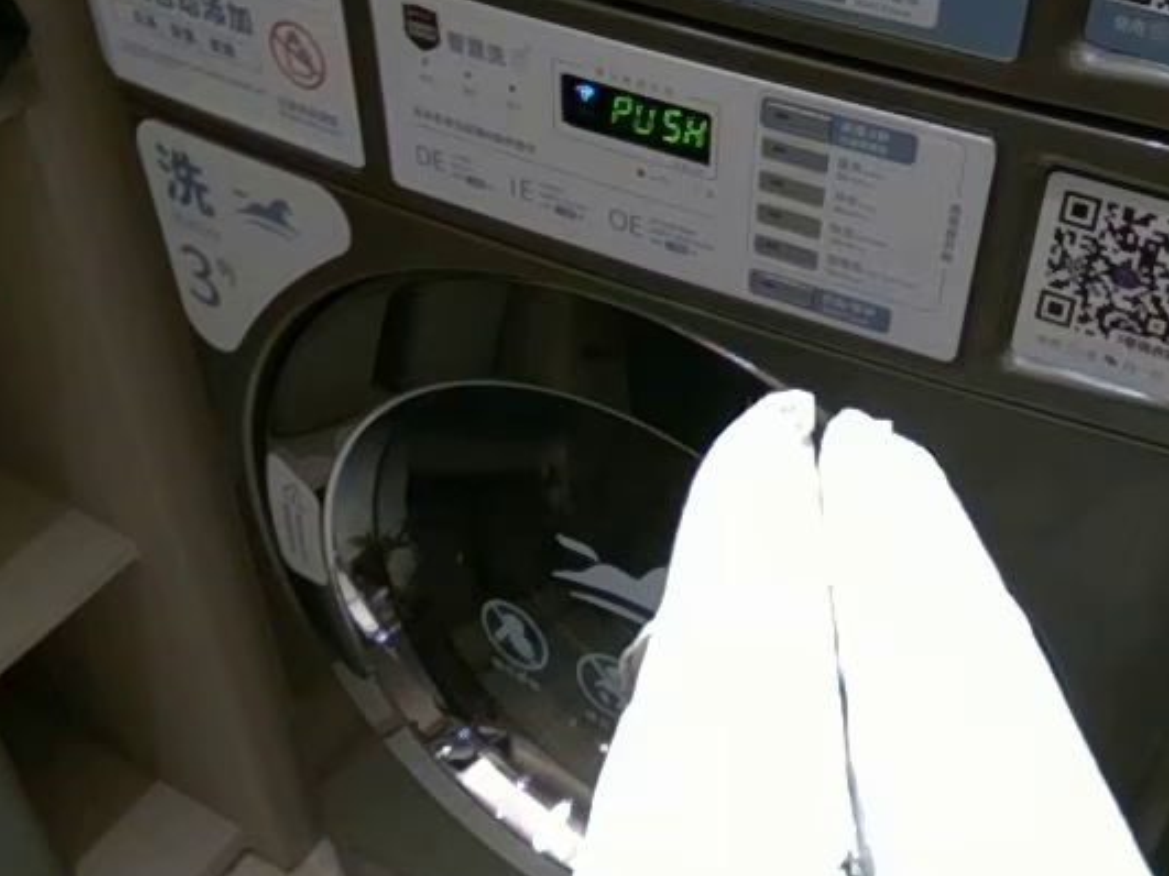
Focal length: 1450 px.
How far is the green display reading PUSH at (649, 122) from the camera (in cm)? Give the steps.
Actual size ≈ 6.9 cm
Opposite edges: (559, 96), (709, 140)
Size in pixels = √((709 - 559)² + (140 - 96)²) = 156 px
Depth = focal length × actual size / size in pixels = 1450 × 6.9 / 156 = 64.1 cm
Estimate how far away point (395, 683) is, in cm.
102.7
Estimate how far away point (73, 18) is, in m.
0.789
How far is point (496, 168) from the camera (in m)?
0.659
